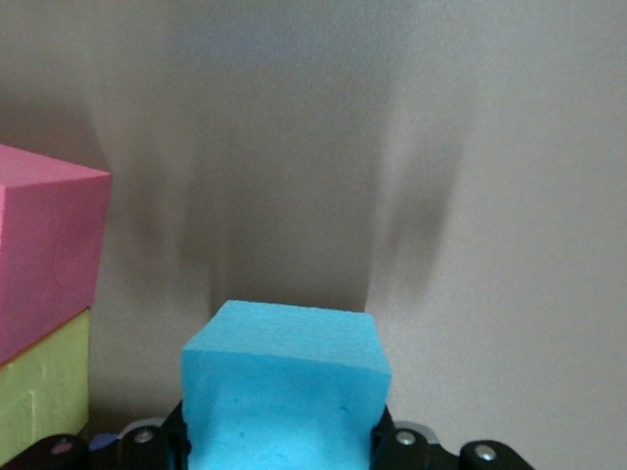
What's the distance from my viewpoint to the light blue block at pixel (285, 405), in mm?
117 millimeters
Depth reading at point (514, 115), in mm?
166 millimeters
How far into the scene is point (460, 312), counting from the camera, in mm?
183 millimeters
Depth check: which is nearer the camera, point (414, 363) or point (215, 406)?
point (215, 406)
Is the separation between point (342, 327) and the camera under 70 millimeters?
no
